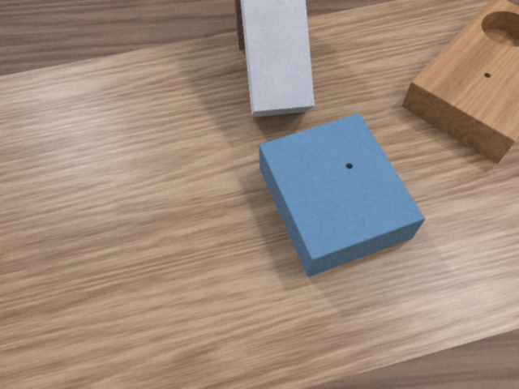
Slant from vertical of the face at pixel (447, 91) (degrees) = 90°
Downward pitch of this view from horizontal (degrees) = 60°
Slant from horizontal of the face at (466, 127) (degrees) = 90°
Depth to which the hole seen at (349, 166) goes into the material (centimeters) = 0.5 cm
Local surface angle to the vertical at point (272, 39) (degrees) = 56°
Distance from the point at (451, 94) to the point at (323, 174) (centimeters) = 12.2 cm
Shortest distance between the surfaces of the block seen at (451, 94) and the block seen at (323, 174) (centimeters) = 5.3 cm
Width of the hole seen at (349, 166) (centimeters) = 0.5 cm
